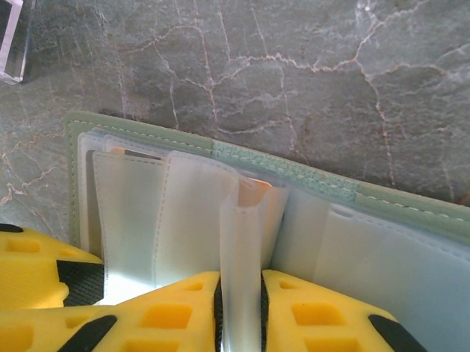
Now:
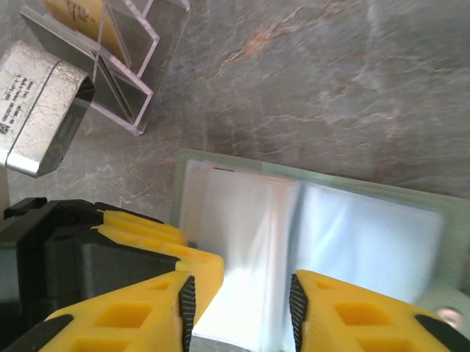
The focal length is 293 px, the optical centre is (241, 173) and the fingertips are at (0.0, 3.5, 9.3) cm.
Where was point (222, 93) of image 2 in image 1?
[149, 5]
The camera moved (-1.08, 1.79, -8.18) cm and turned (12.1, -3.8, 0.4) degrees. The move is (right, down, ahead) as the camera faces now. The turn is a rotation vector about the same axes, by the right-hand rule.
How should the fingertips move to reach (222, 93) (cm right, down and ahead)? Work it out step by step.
In image 1: (149, 5)
Lens distortion: small
Without the rotation = (149, 5) rotated by (-12.1, 3.8, -0.4) degrees = (176, 82)
Parallax in x = 176 − 222 = -46 px
Pixels from centre = 176 − 241 = -65 px
Depth = (focal length × move right − pixels from centre × move ahead) / parallax = (293 × (-1.08) − (-65) × (-8.18)) / (-46) = (-316.44 − 531.7) / (-46) = -848.14 / (-46) = 18.4 cm
Right of the camera = (x − centre x) × depth / focal length = (222 − 241) × 18.4 / 293 = -1.2 cm
Down from the camera = (y − centre y) × depth / focal length = (93 − 173) × 18.4 / 293 = -5.0 cm
From the fingertips = (right, down, depth) − fingertips = (-1.2, -5.0, 18.4) − (0.0, 3.5, 9.3) = (-1.2, -8.5, 9.1) cm
If I closed now, would that point be between the fingertips? no
